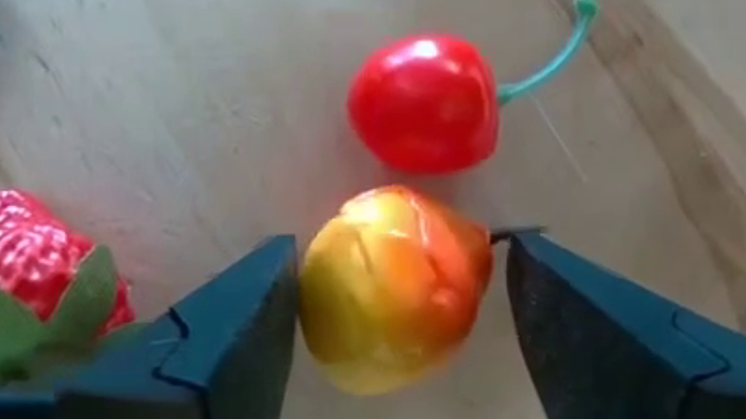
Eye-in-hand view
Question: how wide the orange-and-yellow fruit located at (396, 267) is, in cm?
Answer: Probably around 2.8 centimeters.

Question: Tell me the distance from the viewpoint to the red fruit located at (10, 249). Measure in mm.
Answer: Looks like 87 millimeters.

